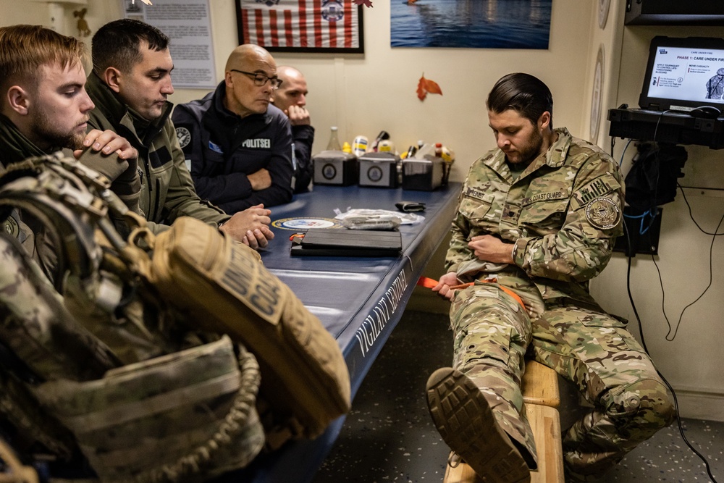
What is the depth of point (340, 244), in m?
1.905
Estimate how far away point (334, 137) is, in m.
3.604
